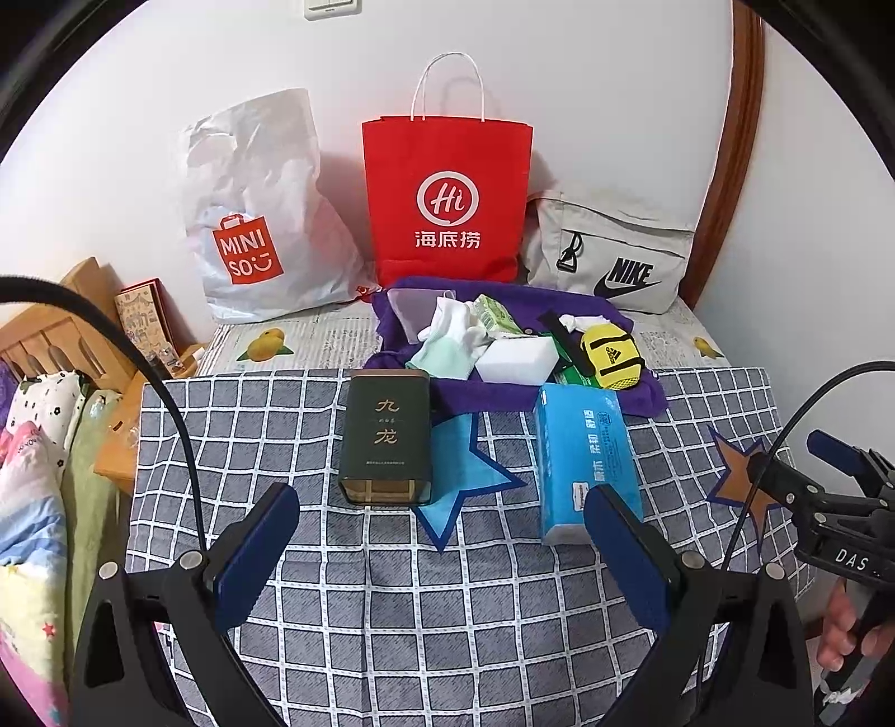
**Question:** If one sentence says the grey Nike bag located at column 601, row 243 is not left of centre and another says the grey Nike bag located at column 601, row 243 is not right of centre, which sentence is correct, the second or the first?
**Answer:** The first.

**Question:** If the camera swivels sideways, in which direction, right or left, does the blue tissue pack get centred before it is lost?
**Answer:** Right.

